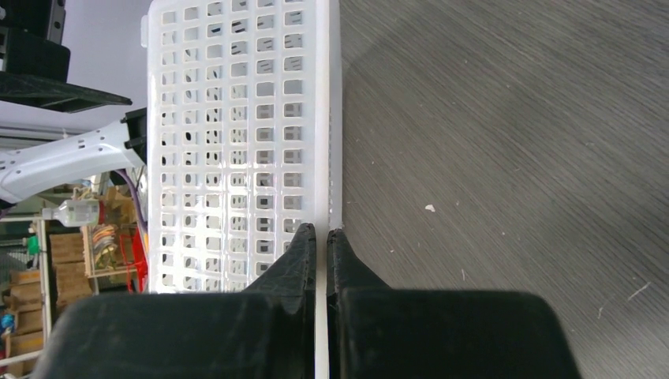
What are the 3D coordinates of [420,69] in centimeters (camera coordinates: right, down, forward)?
(8.5, -11.9, 32.4)

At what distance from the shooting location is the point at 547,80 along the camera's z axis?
246 mm

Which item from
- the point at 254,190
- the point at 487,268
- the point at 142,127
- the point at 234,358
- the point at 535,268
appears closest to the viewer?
the point at 234,358

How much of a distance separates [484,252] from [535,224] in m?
0.04

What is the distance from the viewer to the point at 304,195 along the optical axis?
15.0 cm

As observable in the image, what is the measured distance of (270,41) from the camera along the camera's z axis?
153 millimetres

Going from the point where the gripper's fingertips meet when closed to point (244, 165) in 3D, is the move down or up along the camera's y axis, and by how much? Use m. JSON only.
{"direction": "up", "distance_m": 0.031}

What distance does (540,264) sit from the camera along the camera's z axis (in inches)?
9.87

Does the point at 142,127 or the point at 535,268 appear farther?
the point at 142,127

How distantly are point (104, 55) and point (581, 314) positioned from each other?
0.87m

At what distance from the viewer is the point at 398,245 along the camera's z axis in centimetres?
34.4

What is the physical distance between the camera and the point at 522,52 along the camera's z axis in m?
0.26

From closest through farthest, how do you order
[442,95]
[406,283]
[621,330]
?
[621,330], [442,95], [406,283]

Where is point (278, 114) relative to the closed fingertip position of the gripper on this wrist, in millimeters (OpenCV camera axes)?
(-20, -54, 3)

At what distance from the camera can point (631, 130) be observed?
0.21 meters

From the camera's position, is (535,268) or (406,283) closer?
(535,268)

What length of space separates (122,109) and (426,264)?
79.3cm

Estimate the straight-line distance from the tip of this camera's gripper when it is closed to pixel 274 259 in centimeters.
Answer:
2.6

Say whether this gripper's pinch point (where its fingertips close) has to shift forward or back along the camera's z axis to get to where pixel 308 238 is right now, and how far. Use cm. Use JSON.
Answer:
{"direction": "back", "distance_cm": 2.5}

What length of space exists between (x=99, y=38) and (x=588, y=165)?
82.2 cm

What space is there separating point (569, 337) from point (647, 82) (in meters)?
0.17

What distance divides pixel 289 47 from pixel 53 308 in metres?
4.03

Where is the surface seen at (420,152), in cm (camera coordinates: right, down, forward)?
(8.6, -3.9, 32.3)

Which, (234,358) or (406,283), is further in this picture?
(406,283)

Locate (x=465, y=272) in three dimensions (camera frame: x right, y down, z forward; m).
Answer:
(0.116, 0.067, 0.292)

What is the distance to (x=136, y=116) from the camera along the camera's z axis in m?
0.51

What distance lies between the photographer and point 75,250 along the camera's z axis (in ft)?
11.08
